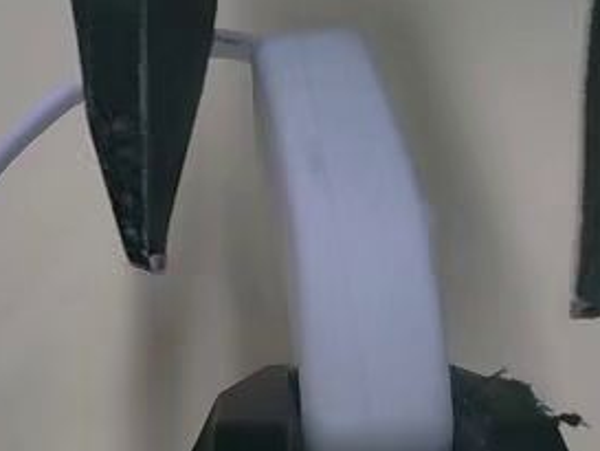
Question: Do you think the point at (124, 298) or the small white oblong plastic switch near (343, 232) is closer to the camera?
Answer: the small white oblong plastic switch near (343, 232)

